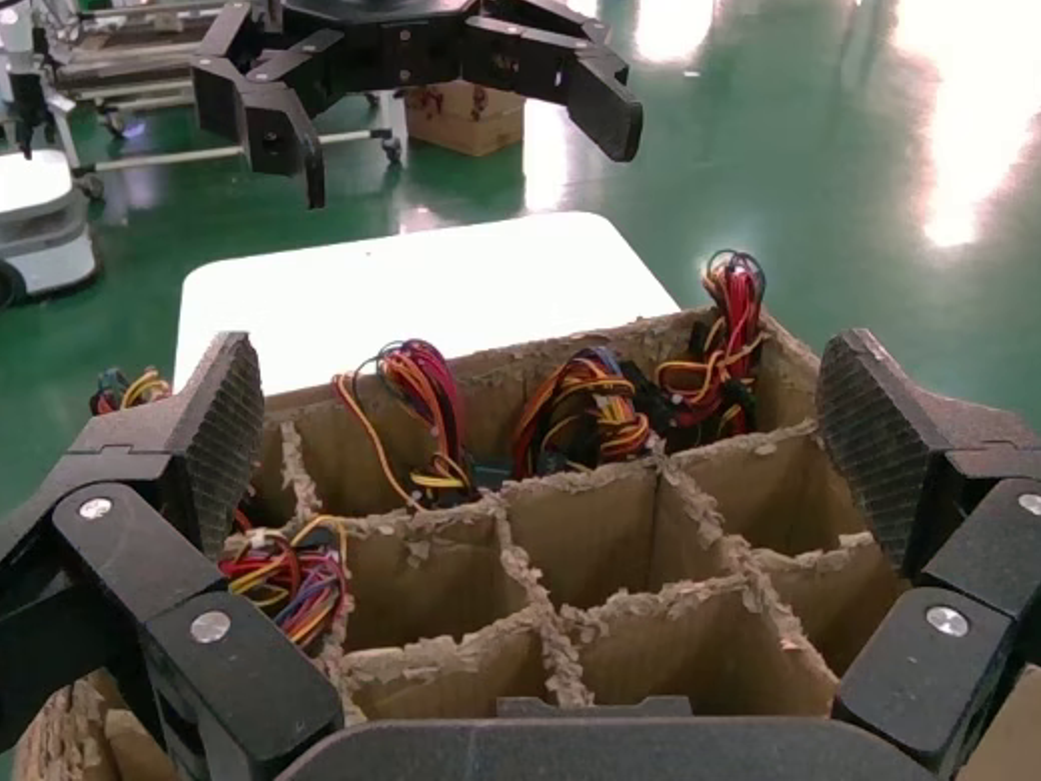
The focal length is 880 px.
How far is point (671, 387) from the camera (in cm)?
50.6
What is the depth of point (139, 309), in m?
2.338
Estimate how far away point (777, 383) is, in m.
0.497
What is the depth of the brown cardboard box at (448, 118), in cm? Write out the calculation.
Real size ≈ 40.4 cm
Endpoints: (407, 118), (523, 118)
Size in the image = 523 - 407 = 116 px
Distance = focal length · real size / size in the image = 880 · 40.4 / 116 = 306.5 cm
